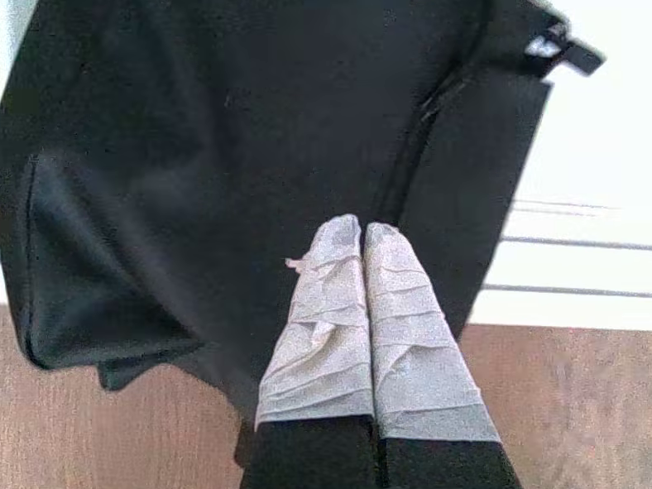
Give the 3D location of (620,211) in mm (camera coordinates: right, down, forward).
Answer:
(249, -28, 463)

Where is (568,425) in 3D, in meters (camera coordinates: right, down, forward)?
(0.251, 0.188, 0.557)

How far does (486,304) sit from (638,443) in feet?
0.94

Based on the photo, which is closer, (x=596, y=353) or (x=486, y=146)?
(x=486, y=146)

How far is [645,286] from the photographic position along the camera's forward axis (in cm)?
48.1

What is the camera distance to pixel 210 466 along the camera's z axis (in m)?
0.48

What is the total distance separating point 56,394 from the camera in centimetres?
44.8

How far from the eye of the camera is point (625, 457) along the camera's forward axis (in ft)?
1.88

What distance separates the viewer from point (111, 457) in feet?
1.52

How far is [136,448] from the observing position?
46.6cm

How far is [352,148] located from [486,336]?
26.8 centimetres

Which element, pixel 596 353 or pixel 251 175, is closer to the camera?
pixel 251 175

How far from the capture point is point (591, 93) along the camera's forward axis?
1.439ft

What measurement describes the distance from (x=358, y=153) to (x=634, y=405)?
1.436 ft

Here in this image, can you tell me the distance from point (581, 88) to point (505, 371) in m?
0.27

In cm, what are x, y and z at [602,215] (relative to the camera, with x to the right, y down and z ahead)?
(23.3, -2.4, 46.0)

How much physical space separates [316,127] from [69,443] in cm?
34.7

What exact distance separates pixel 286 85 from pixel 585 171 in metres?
0.27

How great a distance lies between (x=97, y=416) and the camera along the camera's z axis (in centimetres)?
45.7

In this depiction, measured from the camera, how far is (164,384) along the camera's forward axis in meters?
0.47

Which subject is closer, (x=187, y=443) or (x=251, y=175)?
(x=251, y=175)
